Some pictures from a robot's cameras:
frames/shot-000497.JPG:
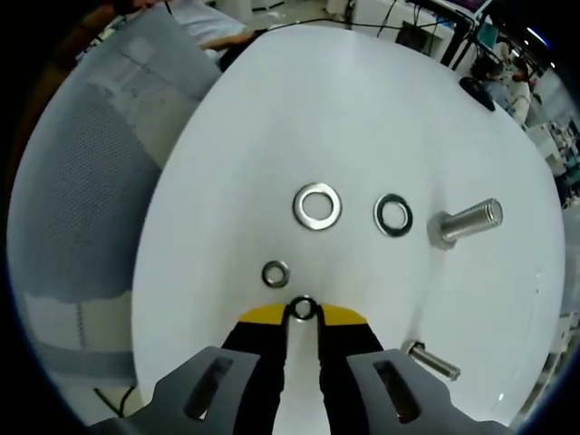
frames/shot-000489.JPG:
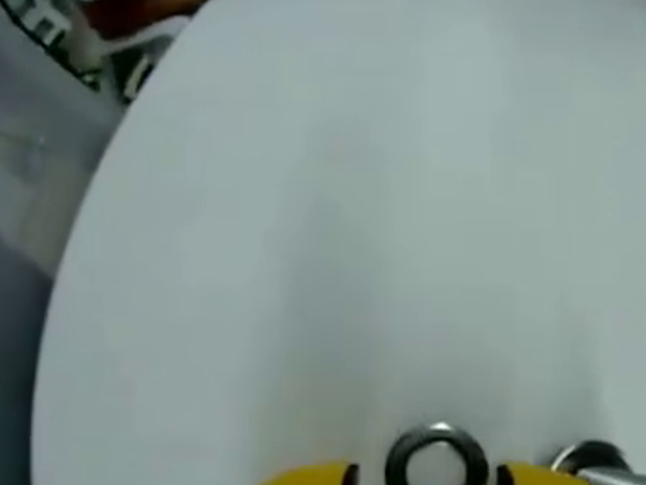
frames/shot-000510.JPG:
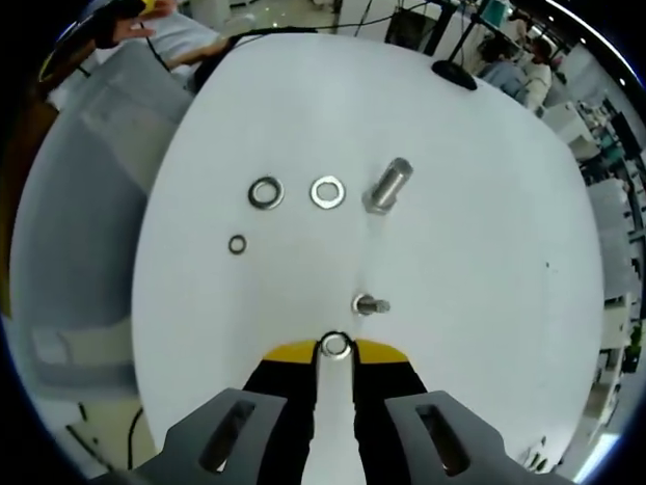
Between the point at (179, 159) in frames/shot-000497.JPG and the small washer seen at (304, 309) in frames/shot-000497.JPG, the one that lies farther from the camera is the point at (179, 159) in frames/shot-000497.JPG.
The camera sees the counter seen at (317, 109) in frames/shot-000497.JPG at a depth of sixteen centimetres.
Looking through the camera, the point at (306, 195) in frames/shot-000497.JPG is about fourteen centimetres away.
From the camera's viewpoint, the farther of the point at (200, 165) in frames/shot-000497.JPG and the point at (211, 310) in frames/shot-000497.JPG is the point at (200, 165) in frames/shot-000497.JPG.
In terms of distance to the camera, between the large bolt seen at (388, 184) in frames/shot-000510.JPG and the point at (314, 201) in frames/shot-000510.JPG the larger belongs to the point at (314, 201) in frames/shot-000510.JPG.
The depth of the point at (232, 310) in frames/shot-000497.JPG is twelve centimetres.
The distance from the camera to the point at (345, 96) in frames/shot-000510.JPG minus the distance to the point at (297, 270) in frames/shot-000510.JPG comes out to six centimetres.
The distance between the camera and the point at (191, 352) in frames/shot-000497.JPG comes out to eleven centimetres.
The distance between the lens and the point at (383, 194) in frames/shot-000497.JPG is fourteen centimetres.
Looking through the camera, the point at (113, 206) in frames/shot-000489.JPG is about nineteen centimetres away.
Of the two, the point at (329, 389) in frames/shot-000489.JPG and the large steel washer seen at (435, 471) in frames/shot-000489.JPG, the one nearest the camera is the large steel washer seen at (435, 471) in frames/shot-000489.JPG.
